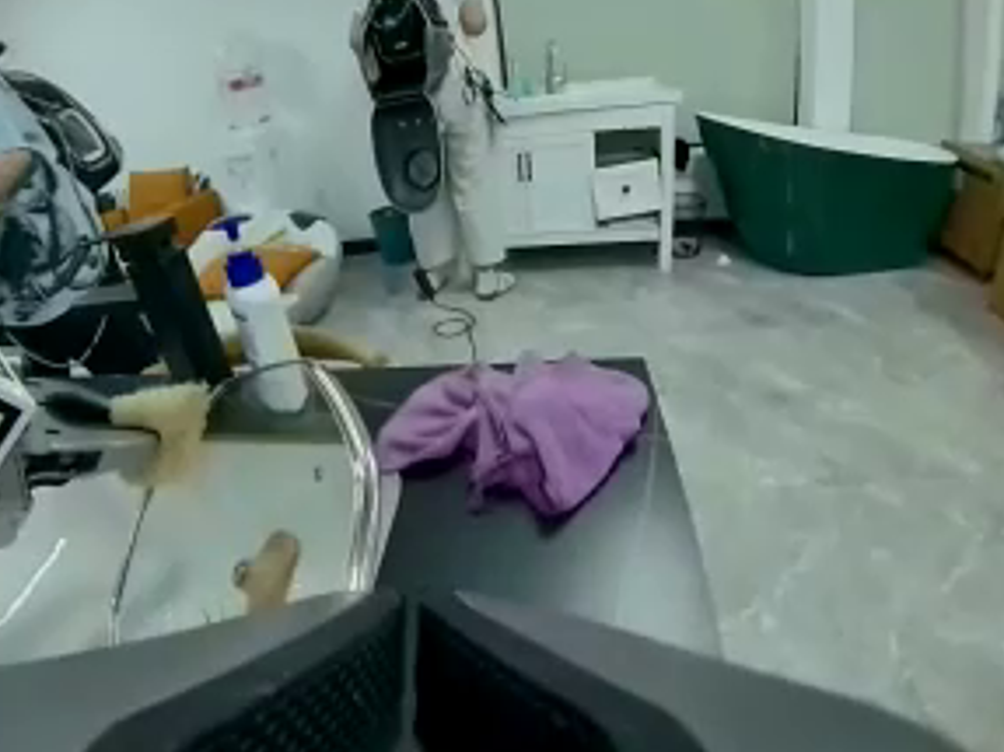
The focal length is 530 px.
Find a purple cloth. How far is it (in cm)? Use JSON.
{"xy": [508, 428], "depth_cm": 33.0}
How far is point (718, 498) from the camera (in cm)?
120.8
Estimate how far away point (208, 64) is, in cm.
275.0
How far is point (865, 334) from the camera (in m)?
1.640
